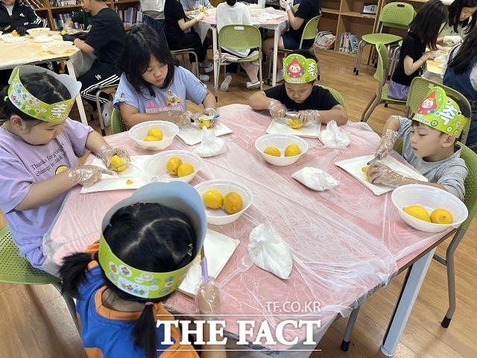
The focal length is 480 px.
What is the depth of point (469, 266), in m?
1.686
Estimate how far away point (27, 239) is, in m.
1.197
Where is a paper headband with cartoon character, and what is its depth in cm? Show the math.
Location: (147, 278)
Edge pixels: (126, 291), (184, 183)
Apparent size = √((184 - 126)² + (291 - 183)²) = 123 px
Real size ≈ 20.3 cm
Depth = focal length · real size / apparent size = 480 · 20.3 / 123 = 79.2 cm
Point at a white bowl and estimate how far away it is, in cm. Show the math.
Location: (429, 204)
Edge pixels: (391, 195), (466, 215)
Apparent size = √((466 - 391)² + (215 - 195)²) = 78 px
Real size ≈ 18.2 cm
Depth = focal length · real size / apparent size = 480 · 18.2 / 78 = 112.0 cm
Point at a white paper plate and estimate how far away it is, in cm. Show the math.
Location: (387, 161)
Edge pixels: (335, 163), (426, 178)
Apparent size = √((426 - 335)² + (178 - 163)²) = 92 px
Real size ≈ 24.2 cm
Depth = focal length · real size / apparent size = 480 · 24.2 / 92 = 126.3 cm
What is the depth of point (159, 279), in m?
0.759
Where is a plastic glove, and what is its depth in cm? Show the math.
Location: (387, 176)
Edge pixels: (367, 171), (417, 183)
Apparent size = √((417 - 367)² + (183 - 171)²) = 51 px
Real size ≈ 12.6 cm
Depth = focal length · real size / apparent size = 480 · 12.6 / 51 = 118.6 cm
